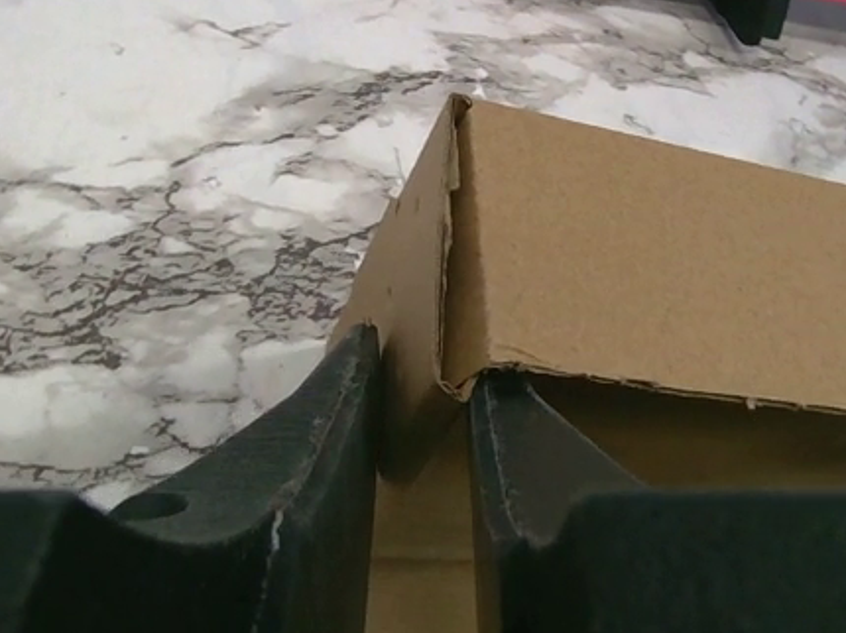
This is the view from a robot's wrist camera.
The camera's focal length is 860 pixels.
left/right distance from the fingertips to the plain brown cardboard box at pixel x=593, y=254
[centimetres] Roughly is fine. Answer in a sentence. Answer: The lateral shift required before the jaws line up with the plain brown cardboard box at pixel x=593, y=254 is 3 cm right.
